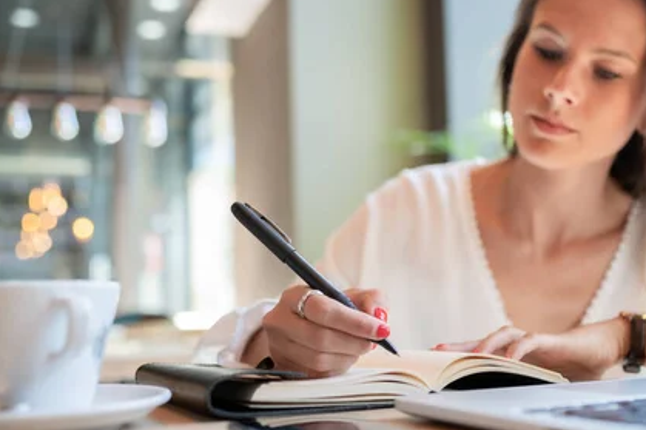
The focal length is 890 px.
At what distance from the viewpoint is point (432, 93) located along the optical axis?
3554 mm

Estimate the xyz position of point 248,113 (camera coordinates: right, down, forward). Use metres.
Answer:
(-0.38, -0.53, 4.68)

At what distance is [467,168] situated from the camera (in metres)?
1.80

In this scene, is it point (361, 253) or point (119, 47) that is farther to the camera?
point (119, 47)

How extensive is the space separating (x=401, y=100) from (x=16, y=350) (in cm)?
313

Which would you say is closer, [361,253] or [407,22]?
[361,253]

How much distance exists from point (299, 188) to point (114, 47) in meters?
3.42

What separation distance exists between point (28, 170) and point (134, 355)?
6046mm

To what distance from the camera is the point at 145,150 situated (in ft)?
22.4

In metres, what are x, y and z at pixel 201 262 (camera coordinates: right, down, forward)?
(-0.95, 0.37, 6.99)

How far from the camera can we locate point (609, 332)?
114 centimetres

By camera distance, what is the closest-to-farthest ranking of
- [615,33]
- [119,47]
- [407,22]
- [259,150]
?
[615,33] < [407,22] < [259,150] < [119,47]

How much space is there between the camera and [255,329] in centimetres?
112

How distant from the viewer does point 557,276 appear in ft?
5.10

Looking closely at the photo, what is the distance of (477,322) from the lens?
1553mm

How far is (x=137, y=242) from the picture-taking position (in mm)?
6814

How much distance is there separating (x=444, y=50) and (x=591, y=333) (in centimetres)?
247

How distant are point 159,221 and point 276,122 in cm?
339

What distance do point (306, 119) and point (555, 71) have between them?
2.18 metres

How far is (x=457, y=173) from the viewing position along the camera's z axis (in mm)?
1775

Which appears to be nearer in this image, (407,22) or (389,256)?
(389,256)

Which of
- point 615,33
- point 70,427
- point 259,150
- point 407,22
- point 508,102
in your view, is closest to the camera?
point 70,427

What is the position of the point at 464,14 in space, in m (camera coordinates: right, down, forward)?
(0.55, -0.77, 3.43)
